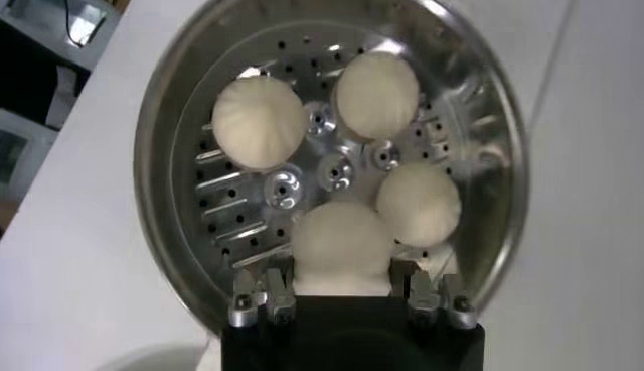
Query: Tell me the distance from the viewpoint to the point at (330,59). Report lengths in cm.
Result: roughly 32 cm
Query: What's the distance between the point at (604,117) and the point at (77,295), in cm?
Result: roughly 74 cm
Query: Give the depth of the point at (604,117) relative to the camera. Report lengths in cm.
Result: roughly 48 cm
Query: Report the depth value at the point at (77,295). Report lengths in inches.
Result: roughly 15 in
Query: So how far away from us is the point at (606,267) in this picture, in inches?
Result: roughly 20 in
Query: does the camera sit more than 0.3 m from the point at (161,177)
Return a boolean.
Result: false
